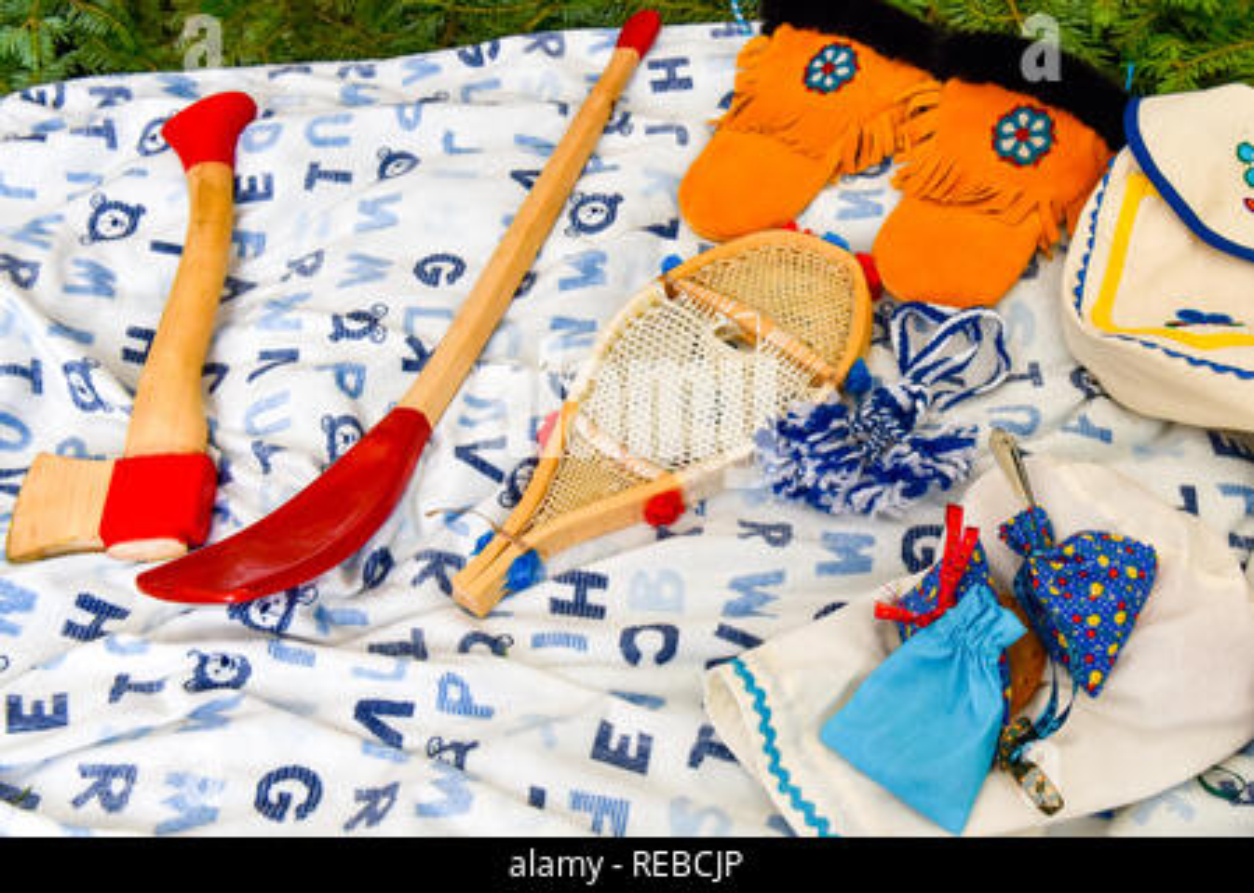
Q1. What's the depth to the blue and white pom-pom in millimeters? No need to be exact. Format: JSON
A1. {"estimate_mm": 1126}

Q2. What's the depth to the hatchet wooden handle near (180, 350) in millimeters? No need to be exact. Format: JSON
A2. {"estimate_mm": 1197}

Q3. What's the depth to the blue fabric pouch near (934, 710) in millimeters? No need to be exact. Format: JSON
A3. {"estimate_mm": 965}

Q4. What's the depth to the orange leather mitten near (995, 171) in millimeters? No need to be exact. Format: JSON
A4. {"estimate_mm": 1240}

